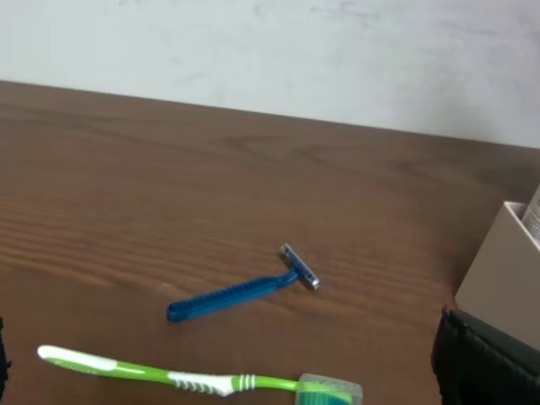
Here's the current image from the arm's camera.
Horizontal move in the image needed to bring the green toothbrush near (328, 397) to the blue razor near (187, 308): left.
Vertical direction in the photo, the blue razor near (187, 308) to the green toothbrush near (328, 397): down.
